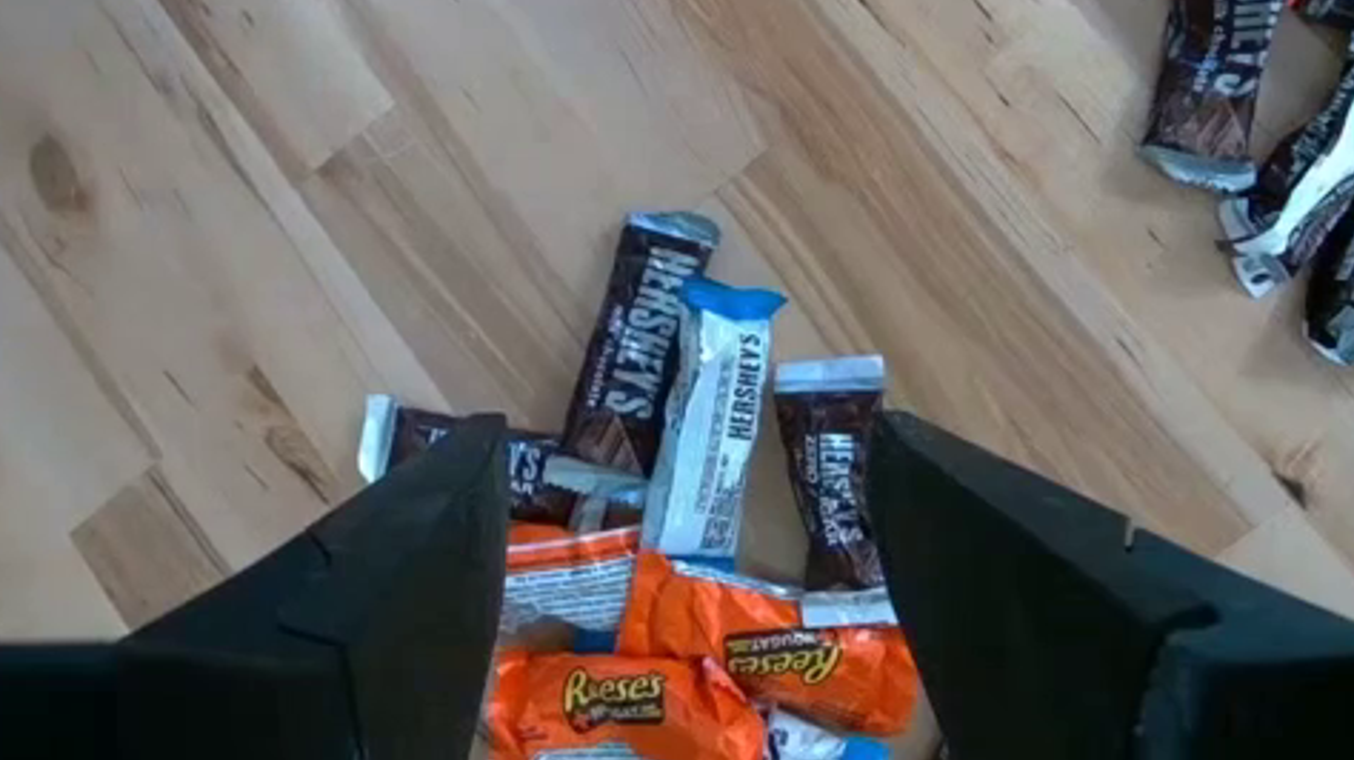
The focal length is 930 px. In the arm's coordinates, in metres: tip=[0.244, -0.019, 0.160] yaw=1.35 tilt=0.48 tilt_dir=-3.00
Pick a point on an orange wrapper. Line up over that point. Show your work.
Orange wrapper: at (835, 672)
Where the gripper would land: (755, 408)
Offset right in the image ~ 0.021 m
Offset up in the image ~ -0.073 m
Image right, in the arm's axes = (cos(yaw), sin(yaw)) = (cos(1.35), sin(1.35)) = (0.219, 0.976)
Image up, in the arm's axes = (-sin(yaw), cos(yaw)) = (-0.976, 0.219)
Move = offset right * image right + offset up * image up = 0.021 * (0.219, 0.976) + (-0.073) * (-0.976, 0.219) = (0.076, 0.005) m
New position = tip + move = (0.244, -0.019) + (0.076, 0.005) = (0.320, -0.014) m
Length of the move = sqrt(0.076**2 + 0.005**2) = 0.076 m
Lined up to begin with (within 0.02 m)? 0.076 >= 0.02, so no
